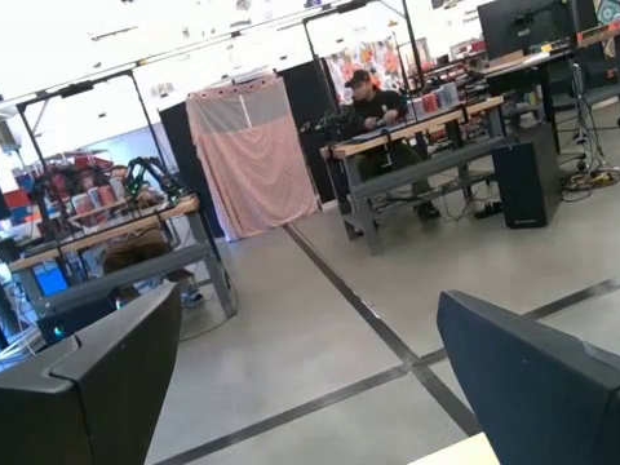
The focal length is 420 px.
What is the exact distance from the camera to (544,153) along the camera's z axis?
2.921 metres

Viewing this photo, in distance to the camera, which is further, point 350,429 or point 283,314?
point 283,314

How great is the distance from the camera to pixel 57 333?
254.6 centimetres

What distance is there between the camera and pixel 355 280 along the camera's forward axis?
2849 millimetres

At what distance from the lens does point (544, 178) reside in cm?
286.3

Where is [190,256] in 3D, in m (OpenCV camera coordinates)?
(-0.791, 0.158, 2.730)

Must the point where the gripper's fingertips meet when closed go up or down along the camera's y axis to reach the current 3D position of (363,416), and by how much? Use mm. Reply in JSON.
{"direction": "down", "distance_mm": 687}

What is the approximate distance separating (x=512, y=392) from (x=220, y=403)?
2.049 m

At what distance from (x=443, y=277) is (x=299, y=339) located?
943 millimetres

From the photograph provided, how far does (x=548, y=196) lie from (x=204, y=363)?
8.056 ft

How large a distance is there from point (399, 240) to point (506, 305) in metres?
1.345

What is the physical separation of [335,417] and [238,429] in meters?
0.412

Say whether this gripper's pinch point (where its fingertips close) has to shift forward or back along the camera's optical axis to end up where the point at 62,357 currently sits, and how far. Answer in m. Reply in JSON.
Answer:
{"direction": "back", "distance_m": 0.046}

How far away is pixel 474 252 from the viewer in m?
2.788

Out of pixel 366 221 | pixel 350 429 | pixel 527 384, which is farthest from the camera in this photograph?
pixel 366 221

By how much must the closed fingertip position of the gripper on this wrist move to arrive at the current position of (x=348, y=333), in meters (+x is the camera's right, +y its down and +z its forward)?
(0.192, 0.511, 2.105)

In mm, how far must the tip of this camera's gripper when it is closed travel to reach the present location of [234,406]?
1967

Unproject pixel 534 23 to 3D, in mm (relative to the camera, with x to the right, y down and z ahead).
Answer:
(1797, -1681, 3487)

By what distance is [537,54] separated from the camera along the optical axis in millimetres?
3431

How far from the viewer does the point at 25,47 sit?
12.810 feet

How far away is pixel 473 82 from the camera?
342.9 cm

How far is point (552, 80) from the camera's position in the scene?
12.307 ft

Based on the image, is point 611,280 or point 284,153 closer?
point 611,280

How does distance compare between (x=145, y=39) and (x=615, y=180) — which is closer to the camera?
(x=615, y=180)

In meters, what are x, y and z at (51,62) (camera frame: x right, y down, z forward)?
(-2.628, -1.725, 4.060)

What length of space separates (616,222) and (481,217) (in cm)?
90.2

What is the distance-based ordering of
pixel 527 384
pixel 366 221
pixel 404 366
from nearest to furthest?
pixel 527 384 < pixel 404 366 < pixel 366 221
